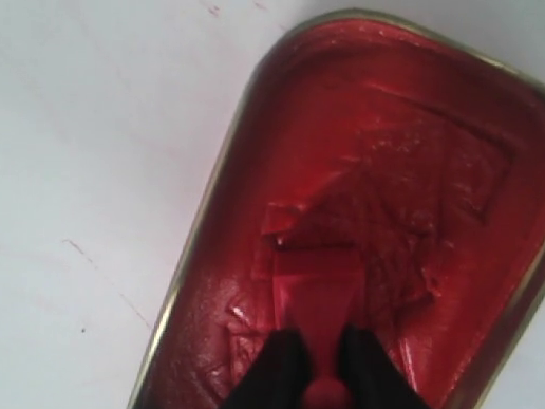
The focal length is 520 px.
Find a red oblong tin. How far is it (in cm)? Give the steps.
Position in the image: (378, 211)
Opposite edges: (194, 218), (516, 342)
Size in the image = sqrt((516 - 194)^2 + (342 - 218)^2) = 345 px
True size: about 9.3 cm
Depth = focal length * true size / size in the image = 520 * 9.3 / 345 = 14.0 cm
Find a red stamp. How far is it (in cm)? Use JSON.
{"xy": [314, 296], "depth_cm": 11.5}
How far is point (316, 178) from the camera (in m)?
0.125
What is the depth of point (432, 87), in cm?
11.9
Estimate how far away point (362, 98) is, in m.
0.120
